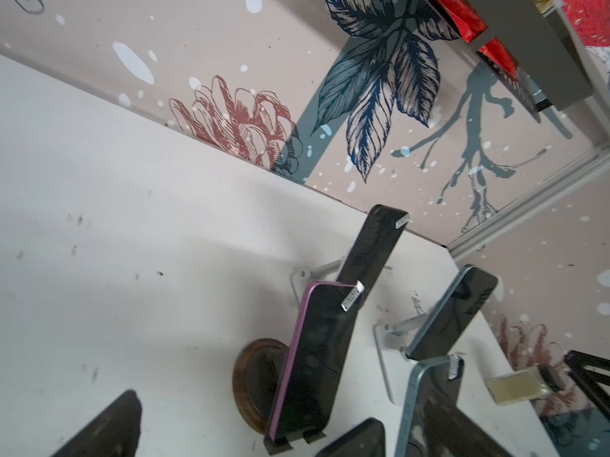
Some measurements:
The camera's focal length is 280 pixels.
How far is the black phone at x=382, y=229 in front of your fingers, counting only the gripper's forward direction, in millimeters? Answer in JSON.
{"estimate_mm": 243}

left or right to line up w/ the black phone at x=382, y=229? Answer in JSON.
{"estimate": "right"}

